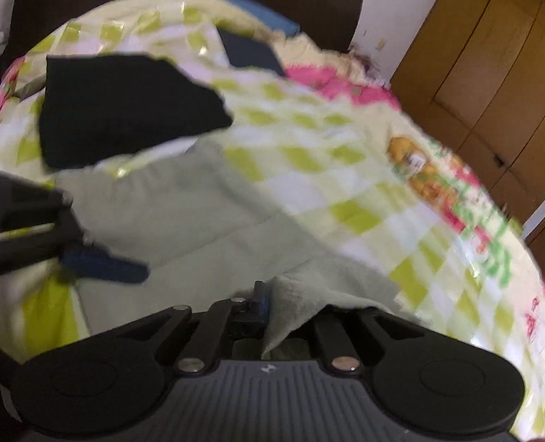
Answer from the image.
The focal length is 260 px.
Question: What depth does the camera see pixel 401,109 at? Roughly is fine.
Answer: roughly 1976 mm

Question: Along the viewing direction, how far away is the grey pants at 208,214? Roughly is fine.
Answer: roughly 209 mm

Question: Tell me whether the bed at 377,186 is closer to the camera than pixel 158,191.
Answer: no

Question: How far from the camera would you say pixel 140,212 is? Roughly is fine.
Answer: roughly 187 mm

